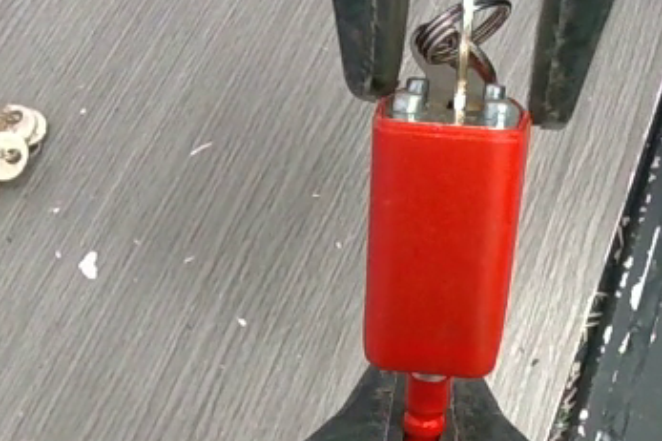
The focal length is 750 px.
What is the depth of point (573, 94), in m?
0.10
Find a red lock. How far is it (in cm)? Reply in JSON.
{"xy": [447, 182], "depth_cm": 8.2}
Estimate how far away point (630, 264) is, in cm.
32.2
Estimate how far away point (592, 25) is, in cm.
9.0
